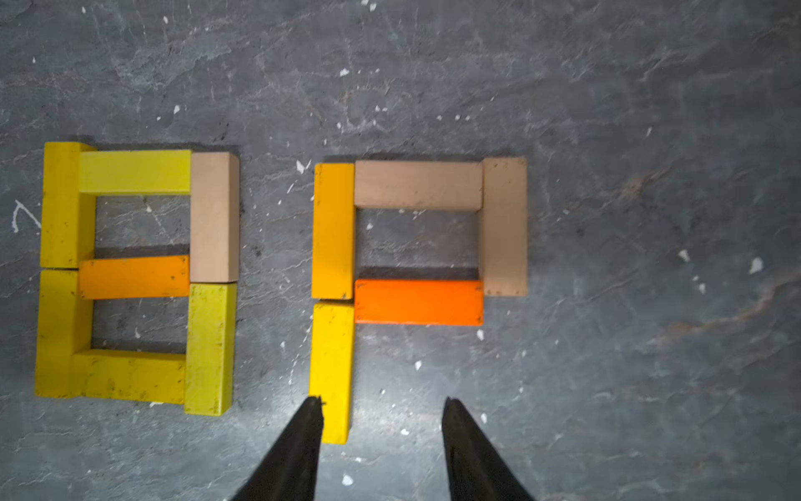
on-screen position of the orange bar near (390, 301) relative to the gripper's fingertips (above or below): above
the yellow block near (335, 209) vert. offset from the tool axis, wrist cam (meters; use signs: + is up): +0.02
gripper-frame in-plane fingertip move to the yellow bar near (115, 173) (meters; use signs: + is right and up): (-0.20, +0.04)
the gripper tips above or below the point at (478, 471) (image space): above
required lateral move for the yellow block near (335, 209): left
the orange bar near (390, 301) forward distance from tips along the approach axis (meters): 0.10
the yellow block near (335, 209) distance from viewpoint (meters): 0.20
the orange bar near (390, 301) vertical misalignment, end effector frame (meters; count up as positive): -0.03
